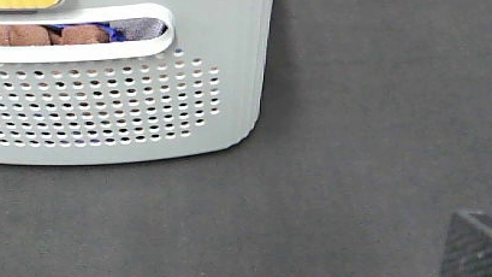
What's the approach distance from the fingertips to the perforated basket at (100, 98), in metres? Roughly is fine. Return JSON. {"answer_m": 0.24}
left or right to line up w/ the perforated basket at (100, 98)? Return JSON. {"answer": "left"}
